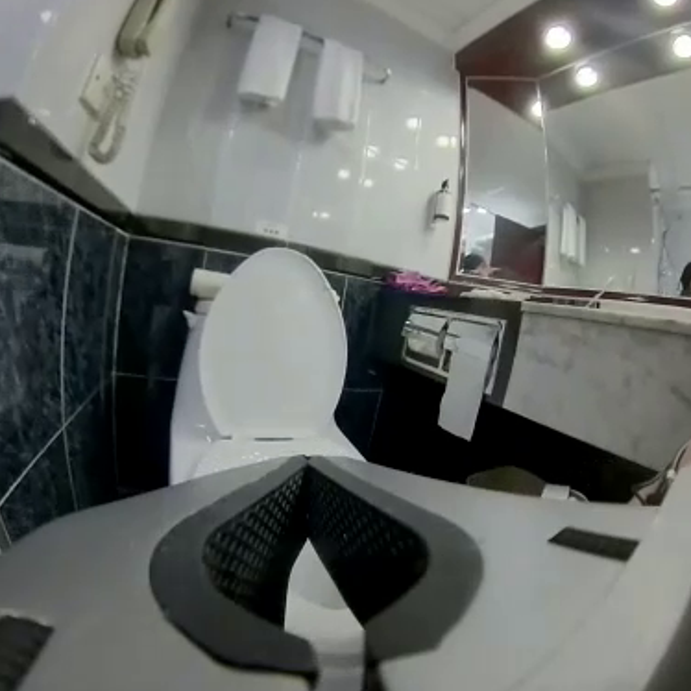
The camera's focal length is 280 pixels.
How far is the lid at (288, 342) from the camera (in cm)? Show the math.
True size ≈ 34.4 cm
Opposite edges: (202, 342), (346, 342)
Size in the image = 346 − 202 = 144 px
Distance = focal length × true size ÷ size in the image = 280 × 34.4 ÷ 144 = 66.9 cm
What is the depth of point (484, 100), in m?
1.036
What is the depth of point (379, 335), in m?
0.945
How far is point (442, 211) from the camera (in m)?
0.973
